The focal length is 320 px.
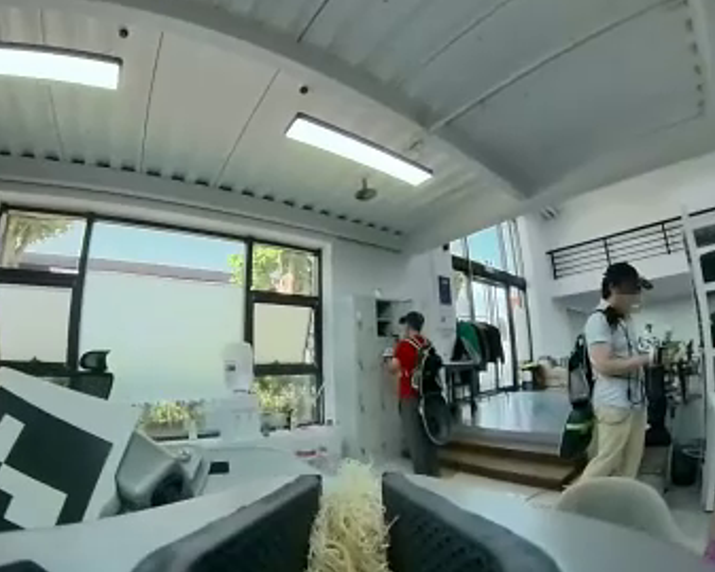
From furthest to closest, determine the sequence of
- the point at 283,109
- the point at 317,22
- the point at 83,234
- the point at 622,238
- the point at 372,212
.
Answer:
the point at 622,238
the point at 372,212
the point at 83,234
the point at 283,109
the point at 317,22

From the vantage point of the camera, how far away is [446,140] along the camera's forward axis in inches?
90.09

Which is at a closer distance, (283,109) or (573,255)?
(283,109)

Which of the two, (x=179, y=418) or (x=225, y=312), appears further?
(x=225, y=312)

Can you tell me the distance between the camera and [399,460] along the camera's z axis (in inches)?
123.35

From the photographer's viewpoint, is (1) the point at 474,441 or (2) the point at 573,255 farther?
(2) the point at 573,255

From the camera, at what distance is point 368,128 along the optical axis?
94.77 inches

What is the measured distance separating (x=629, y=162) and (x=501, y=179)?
3.850 ft

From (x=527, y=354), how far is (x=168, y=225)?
5.739 meters

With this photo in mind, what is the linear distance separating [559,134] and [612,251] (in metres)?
4.179

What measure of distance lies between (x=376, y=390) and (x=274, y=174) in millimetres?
2421

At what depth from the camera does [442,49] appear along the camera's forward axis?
169.8cm

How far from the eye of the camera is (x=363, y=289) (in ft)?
13.231

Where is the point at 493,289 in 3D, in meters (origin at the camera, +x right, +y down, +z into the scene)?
(2.313, 0.029, 5.244)

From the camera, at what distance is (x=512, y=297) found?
5320 millimetres

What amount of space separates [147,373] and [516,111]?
12.862ft

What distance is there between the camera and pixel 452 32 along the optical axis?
1.575 m

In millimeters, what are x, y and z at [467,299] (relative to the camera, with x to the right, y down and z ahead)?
(1750, 202, 4941)

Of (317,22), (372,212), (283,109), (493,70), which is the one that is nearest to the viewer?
(317,22)

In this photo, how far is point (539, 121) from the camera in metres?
2.258

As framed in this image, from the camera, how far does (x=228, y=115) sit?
2144 mm

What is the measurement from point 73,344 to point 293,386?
7.677ft

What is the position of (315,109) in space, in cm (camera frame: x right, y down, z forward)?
(-30.0, -128.0, 217.7)
